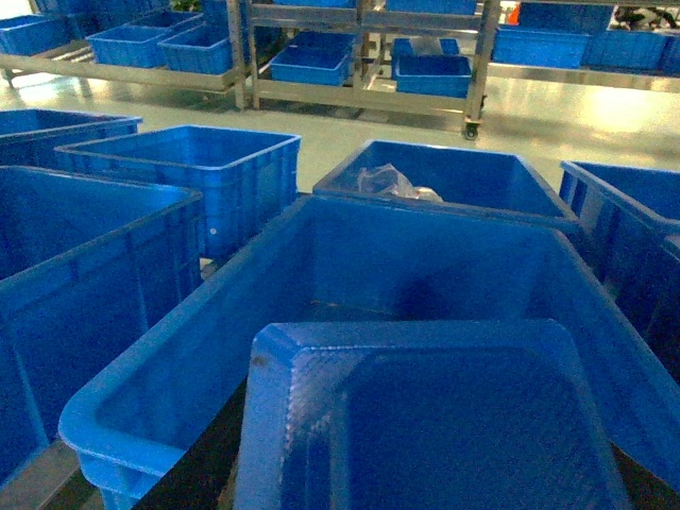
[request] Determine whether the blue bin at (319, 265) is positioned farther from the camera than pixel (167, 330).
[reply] Yes.
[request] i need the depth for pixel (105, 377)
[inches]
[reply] Around 8.9 in.
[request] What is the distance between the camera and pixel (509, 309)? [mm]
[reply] Around 555 mm.
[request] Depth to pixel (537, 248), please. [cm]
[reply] Around 51.9 cm.
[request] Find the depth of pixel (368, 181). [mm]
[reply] Around 798 mm.
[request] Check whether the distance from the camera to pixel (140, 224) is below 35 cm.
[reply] No.
